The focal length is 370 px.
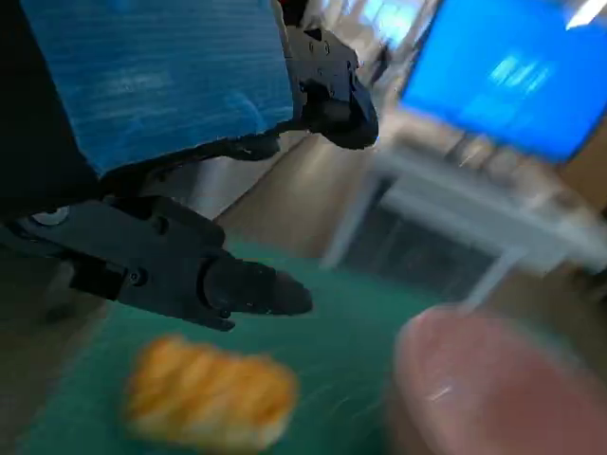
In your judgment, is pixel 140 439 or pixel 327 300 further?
pixel 327 300

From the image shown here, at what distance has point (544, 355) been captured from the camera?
0.328 metres

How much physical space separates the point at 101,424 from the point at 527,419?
34.0cm

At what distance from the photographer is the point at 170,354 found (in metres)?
0.247

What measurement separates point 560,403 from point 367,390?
6.34 inches

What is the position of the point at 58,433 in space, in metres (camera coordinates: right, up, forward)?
(-0.149, -0.124, 0.225)

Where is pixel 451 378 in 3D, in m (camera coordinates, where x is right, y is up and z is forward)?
(0.141, -0.140, 0.347)

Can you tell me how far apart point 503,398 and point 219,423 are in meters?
0.260

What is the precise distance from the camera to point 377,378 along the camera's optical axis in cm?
35.8

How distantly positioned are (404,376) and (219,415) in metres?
0.123

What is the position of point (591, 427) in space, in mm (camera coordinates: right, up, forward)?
(228, -156, 291)

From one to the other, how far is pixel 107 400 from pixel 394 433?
0.638 ft

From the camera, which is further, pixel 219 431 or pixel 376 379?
pixel 376 379

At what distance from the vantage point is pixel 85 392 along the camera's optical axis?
0.249m

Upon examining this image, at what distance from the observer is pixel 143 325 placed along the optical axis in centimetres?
31.1

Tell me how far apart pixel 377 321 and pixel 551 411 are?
0.587 feet

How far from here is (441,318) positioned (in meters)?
0.326

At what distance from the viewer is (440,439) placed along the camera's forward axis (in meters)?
0.210

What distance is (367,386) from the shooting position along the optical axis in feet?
1.135

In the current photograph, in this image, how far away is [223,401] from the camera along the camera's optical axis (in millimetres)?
237
